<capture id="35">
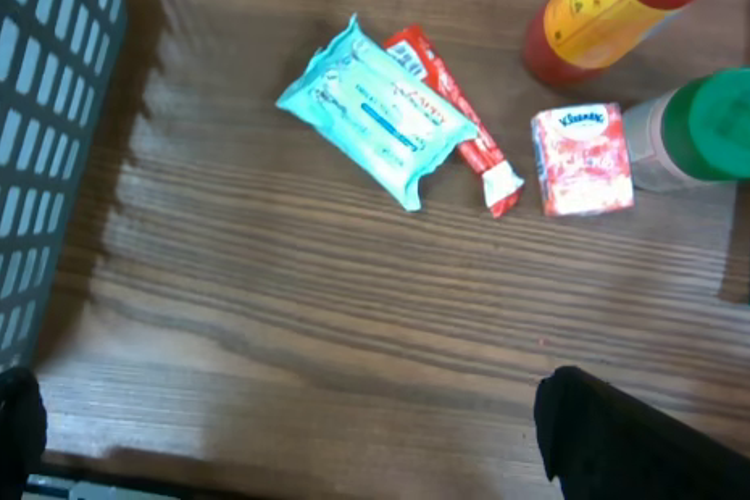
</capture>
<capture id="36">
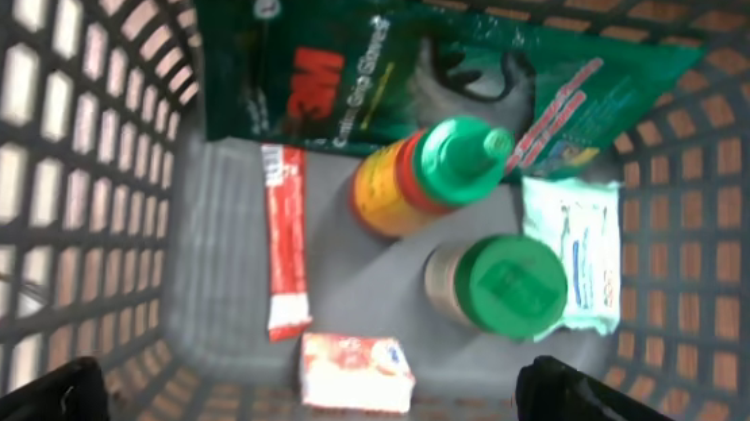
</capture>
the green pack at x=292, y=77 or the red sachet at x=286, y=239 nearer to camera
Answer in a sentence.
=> In the depth comparison of the green pack at x=292, y=77 and the red sachet at x=286, y=239, the closer one is the green pack.
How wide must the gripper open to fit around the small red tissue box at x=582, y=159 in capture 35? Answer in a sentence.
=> The width across the small red tissue box at x=582, y=159 in capture 35 works out to 6 cm.
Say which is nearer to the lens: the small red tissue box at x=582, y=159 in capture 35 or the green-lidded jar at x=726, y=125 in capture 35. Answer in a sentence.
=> Looking at the small red tissue box at x=582, y=159 in capture 35 and the green-lidded jar at x=726, y=125 in capture 35, the camera sits closer to the green-lidded jar.
